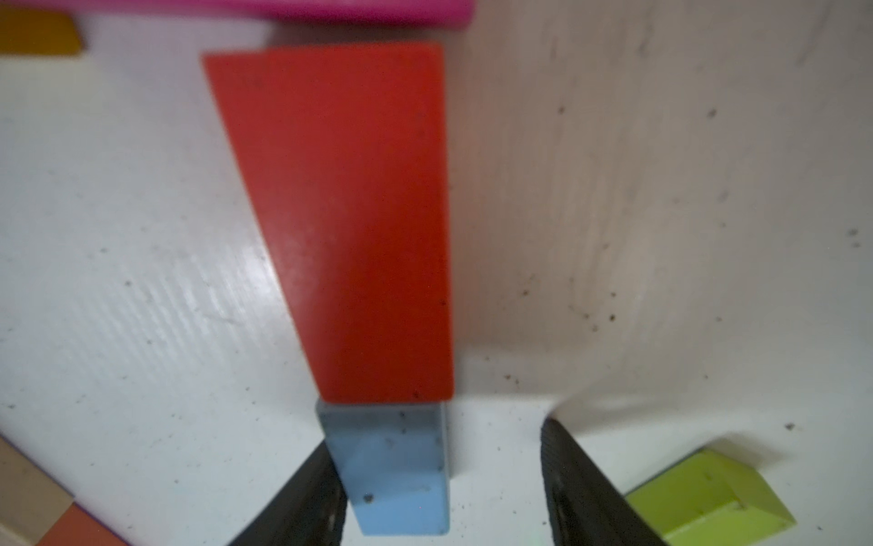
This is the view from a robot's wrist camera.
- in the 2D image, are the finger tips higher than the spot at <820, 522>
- Yes.
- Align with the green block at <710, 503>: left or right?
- Looks like right.
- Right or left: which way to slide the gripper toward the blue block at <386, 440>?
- left
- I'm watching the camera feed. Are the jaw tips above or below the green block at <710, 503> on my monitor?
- The jaw tips appear above the green block at <710, 503> in the frame.
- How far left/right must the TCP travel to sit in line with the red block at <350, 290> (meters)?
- That's 0.017 m left.
